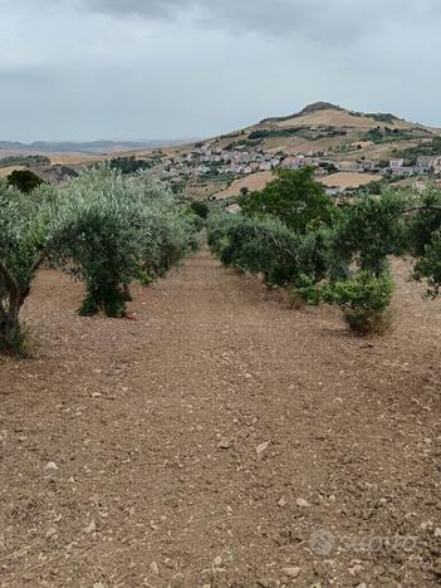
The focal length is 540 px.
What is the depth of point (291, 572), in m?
4.559
